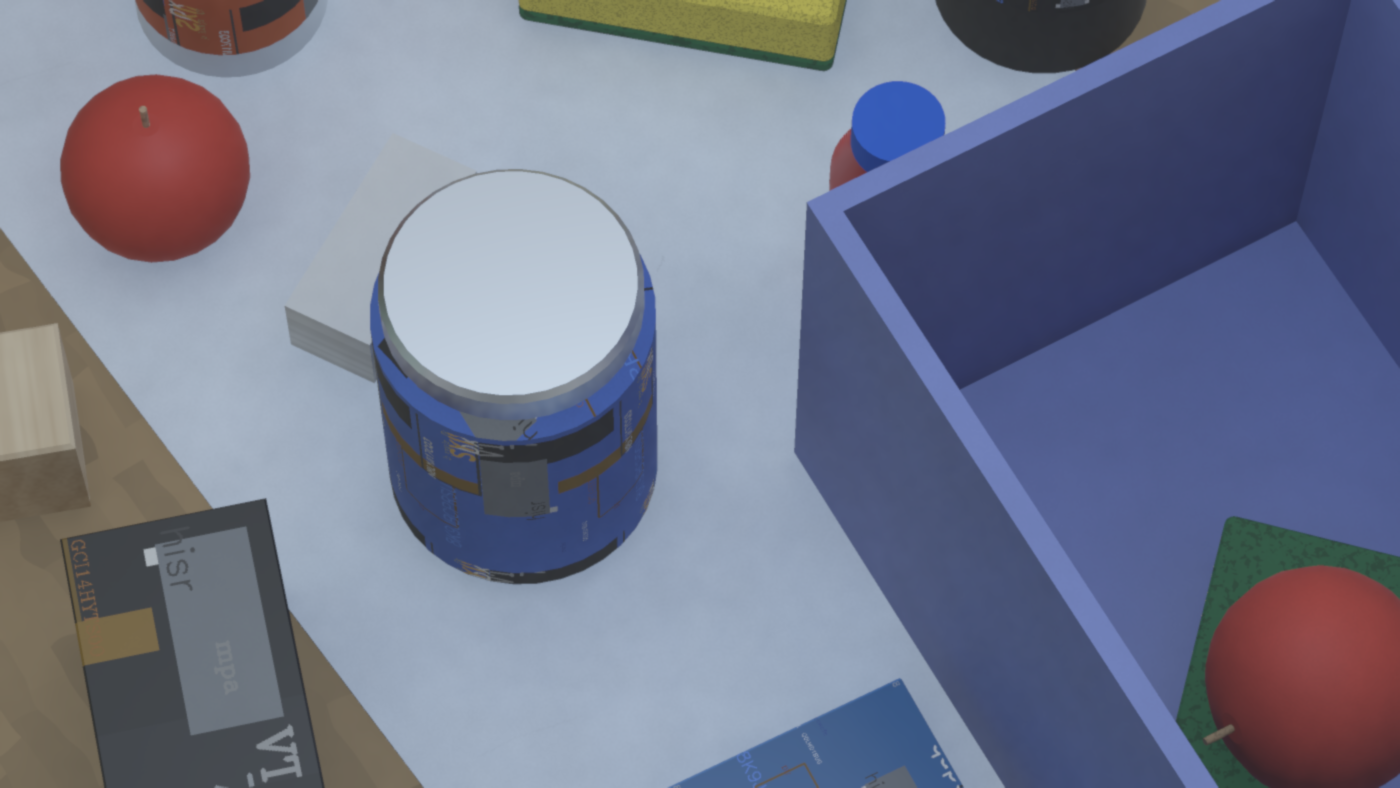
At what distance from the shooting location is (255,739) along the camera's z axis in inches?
54.63

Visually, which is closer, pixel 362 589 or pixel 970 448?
pixel 970 448

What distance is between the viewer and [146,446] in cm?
151.1

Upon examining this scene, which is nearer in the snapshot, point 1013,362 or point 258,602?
point 258,602

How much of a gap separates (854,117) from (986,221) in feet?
0.206

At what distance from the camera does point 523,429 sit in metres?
1.385

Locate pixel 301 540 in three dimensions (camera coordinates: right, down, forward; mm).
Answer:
(-131, 48, 1494)

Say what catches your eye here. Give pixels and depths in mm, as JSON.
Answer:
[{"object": "jar", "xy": [517, 375], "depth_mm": 1374}]

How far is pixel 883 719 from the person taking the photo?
1.447 metres

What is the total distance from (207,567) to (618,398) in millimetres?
140

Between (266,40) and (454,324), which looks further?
(266,40)

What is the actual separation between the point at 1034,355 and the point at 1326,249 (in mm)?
106

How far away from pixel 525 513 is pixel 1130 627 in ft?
0.669

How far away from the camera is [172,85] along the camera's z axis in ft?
4.957

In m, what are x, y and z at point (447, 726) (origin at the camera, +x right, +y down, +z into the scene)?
(-0.081, 0.107, 1.465)

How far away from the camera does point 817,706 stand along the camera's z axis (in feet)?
4.818

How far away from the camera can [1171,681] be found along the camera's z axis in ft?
4.821

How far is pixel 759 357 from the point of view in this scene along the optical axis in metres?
1.526
